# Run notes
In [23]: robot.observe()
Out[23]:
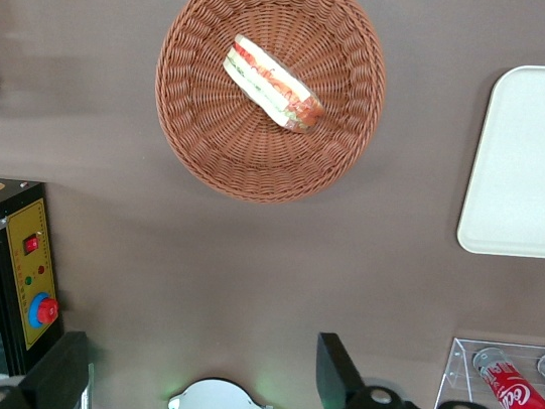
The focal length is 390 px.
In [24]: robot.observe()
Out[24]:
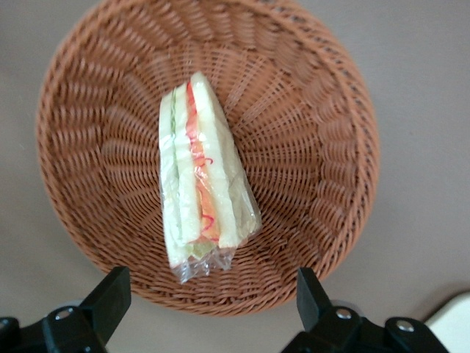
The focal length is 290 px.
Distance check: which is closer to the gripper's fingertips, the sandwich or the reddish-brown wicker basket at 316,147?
sandwich
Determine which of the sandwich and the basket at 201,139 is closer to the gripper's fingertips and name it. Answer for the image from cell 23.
sandwich
